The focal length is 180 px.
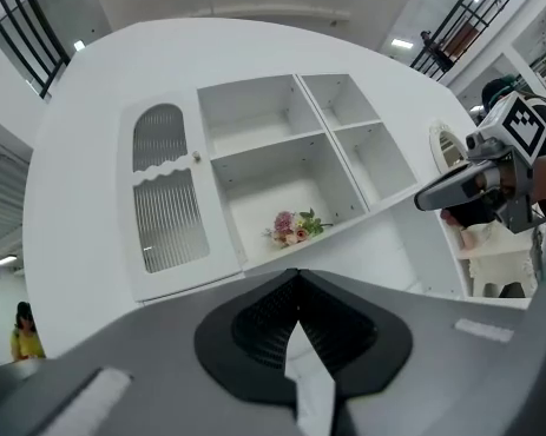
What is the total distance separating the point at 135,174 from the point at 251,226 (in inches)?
17.26

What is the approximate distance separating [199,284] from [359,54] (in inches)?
72.44

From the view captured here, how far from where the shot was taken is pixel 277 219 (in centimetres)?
55.2

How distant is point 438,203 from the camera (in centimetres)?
15.9

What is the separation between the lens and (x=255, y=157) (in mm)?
563

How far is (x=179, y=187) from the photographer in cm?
46.3

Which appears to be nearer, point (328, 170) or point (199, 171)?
point (199, 171)

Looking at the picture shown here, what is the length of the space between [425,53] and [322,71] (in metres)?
3.69

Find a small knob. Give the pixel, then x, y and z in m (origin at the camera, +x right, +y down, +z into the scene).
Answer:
(197,158), at (-0.215, -0.161, 0.466)

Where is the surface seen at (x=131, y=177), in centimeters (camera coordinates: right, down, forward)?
(-42.0, -10.3, 45.1)

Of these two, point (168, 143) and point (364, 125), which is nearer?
point (168, 143)

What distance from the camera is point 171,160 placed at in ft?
1.55

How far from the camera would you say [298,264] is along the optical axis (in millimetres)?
700

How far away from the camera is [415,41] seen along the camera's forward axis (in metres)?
2.39

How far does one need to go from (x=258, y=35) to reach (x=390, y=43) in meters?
4.64

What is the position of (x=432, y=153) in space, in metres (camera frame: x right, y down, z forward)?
(1.061, -0.394, 0.859)

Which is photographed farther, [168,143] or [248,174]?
[248,174]

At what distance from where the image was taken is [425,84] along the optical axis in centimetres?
102.6
